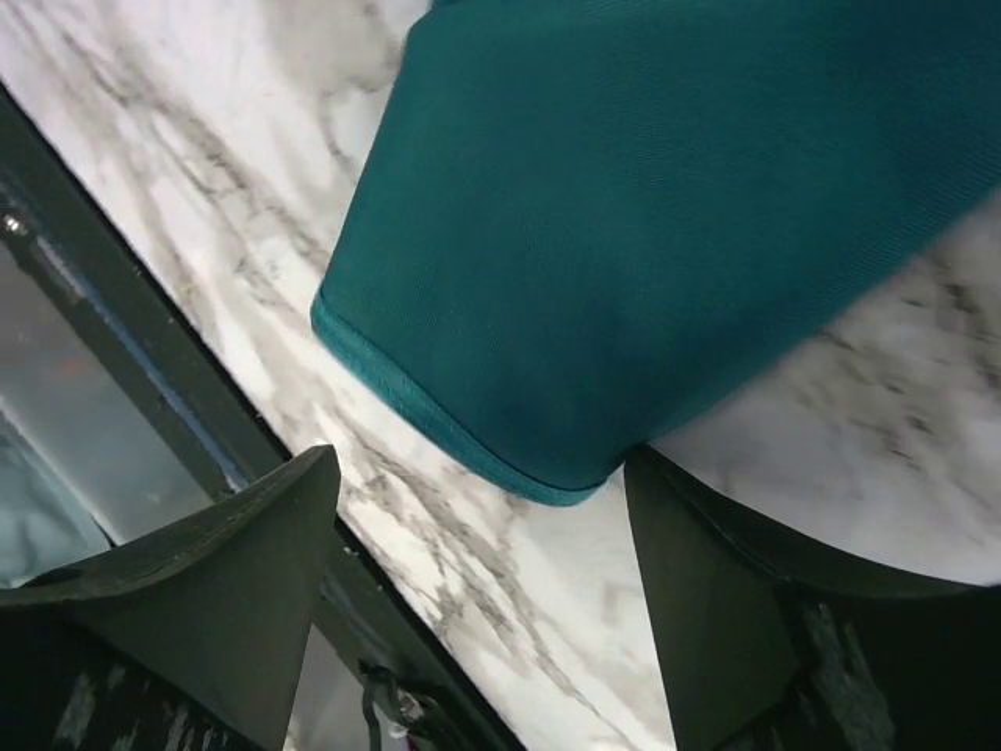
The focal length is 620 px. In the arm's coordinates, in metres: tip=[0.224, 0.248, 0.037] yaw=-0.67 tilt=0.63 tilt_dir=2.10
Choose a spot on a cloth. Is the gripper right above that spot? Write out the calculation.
Cloth: at (620, 196)
Going straight down, the gripper lands at: (488, 451)
Offset right in the picture: about 0.022 m
Offset up in the picture: about 0.065 m
Picture right, in the arm's axes = (cos(yaw), sin(yaw)) = (cos(-0.67), sin(-0.67)) = (0.784, -0.621)
Picture up, in the arm's axes = (-sin(yaw), cos(yaw)) = (0.621, 0.784)
Move = offset right * picture right + offset up * picture up = 0.022 * (0.784, -0.621) + 0.065 * (0.621, 0.784) = (0.058, 0.037) m
Goal = tip + move = (0.224, 0.248) + (0.058, 0.037) = (0.282, 0.285) m
Length of the move = sqrt(0.058^2 + 0.037^2) = 0.069 m
Lined up (within 0.02 m)? 0.069 >= 0.02, so no
